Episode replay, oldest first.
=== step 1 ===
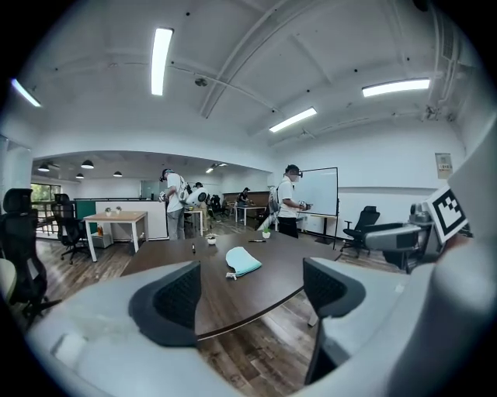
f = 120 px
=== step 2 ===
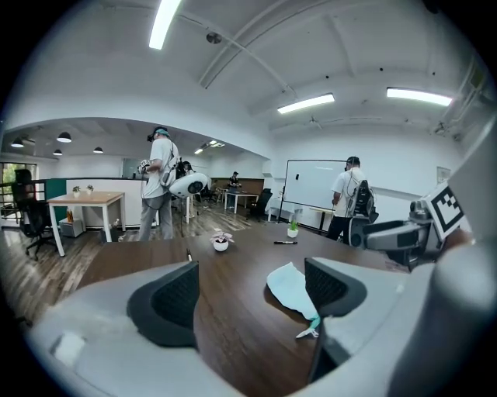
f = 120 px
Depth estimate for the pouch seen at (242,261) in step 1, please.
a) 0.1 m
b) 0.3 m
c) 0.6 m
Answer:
c
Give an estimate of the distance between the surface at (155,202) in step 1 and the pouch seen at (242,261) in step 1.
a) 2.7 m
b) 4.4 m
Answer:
a
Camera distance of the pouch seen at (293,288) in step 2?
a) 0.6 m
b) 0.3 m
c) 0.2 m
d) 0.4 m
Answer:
b
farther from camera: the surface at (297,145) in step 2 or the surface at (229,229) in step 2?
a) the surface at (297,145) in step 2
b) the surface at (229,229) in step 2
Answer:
a
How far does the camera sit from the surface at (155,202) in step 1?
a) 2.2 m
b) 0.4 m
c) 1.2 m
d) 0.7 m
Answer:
a
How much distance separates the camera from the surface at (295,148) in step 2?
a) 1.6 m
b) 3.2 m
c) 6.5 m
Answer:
b
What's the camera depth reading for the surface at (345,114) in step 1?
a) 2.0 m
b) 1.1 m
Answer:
a
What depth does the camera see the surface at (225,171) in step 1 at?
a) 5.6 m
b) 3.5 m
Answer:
a
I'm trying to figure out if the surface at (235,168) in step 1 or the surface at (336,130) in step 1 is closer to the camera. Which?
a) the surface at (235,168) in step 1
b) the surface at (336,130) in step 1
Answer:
b
